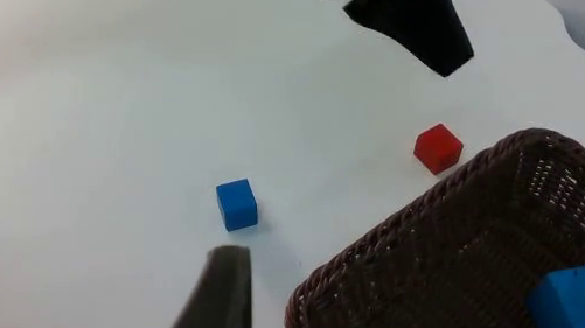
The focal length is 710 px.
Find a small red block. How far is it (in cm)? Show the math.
Position in the image: (438, 149)
Edge pixels: (424, 164), (452, 134)
Span in the image = sqrt((452 - 424)^2 + (164 - 134)^2) = 41 px
Real span ≈ 3.6 cm
Distance from the camera = focal length * real span / span in the image = 710 * 3.6 / 41 = 62.3 cm
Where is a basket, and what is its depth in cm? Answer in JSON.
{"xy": [432, 286], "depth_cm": 55.2}
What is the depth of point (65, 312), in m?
0.549
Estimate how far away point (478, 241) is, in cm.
57.9
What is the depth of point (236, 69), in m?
0.724
